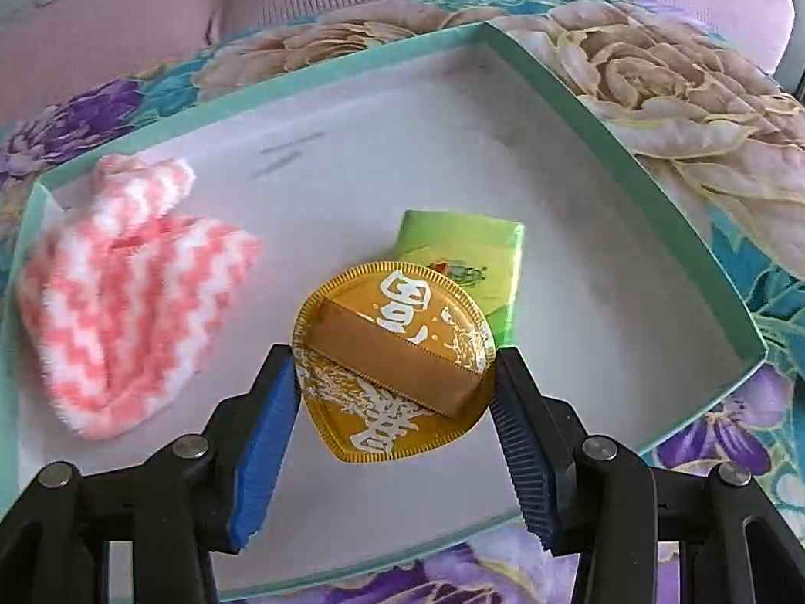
Q: Moving straight from the camera at a steady speed, which of the green packet at pixel (477, 249) or the gold round packet at pixel (395, 351) would be reached later?
A: the green packet
Q: Pulled directly away from the camera, would the gold round packet at pixel (395, 351) lead the way ahead of the green packet at pixel (477, 249)?
A: no
Q: Moving your eyes downward from the top of the picture, which do you hit first: the gold round packet at pixel (395, 351) or the green packet at pixel (477, 249)?
A: the green packet
